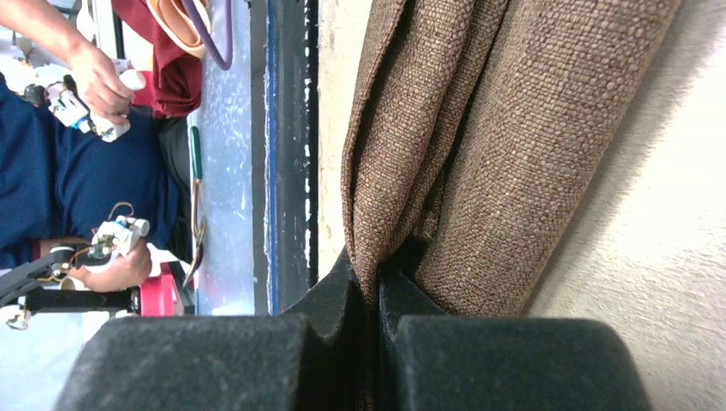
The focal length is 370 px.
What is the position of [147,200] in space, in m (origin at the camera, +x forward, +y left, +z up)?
(0.892, 0.538, 0.027)

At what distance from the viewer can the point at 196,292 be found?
657 mm

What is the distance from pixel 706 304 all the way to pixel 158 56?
585 millimetres

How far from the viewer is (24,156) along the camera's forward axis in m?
0.69

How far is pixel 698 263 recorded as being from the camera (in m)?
0.07

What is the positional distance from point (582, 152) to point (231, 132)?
1.175ft

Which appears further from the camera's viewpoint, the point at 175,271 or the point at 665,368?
the point at 175,271

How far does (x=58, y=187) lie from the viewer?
0.75 metres

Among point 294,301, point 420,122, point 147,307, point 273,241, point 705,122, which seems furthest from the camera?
point 147,307

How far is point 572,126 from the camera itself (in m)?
0.08

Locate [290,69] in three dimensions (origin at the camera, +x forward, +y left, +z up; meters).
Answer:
(0.237, 0.051, 0.091)

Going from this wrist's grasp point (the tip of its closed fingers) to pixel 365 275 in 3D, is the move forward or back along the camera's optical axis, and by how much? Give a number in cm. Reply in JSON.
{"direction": "back", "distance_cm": 4.7}

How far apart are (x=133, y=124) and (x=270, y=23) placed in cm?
80.1

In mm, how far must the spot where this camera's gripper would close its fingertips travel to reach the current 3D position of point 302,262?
97

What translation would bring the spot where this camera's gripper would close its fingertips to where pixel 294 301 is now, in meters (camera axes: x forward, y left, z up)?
(0.102, 0.050, -0.046)

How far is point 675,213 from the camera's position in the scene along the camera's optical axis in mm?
70

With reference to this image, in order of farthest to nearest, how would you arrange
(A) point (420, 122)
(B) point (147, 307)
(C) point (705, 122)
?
(B) point (147, 307), (A) point (420, 122), (C) point (705, 122)

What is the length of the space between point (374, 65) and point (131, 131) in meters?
0.96

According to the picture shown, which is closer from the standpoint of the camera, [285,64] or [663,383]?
[663,383]

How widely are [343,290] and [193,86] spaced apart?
536 millimetres

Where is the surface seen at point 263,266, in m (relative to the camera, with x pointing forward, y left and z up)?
(0.299, 0.086, -0.044)

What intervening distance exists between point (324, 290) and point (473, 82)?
67mm

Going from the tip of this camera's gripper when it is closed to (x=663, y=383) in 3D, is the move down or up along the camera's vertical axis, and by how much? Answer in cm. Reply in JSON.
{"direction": "down", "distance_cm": 1.9}

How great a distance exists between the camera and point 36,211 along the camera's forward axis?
0.72 meters

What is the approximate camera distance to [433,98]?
0.10 metres

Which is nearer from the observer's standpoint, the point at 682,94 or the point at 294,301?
the point at 682,94

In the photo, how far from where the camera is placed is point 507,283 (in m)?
0.10
